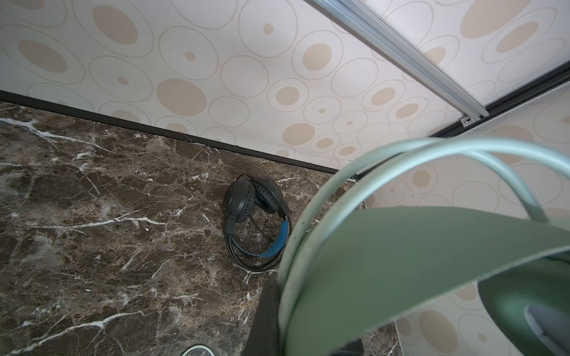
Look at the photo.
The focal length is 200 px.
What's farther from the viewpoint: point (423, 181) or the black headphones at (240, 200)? point (423, 181)
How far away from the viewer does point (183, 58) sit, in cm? 38.4
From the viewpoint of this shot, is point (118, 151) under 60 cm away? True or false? true
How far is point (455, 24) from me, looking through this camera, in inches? 14.5
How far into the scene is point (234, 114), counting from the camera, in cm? 53.1
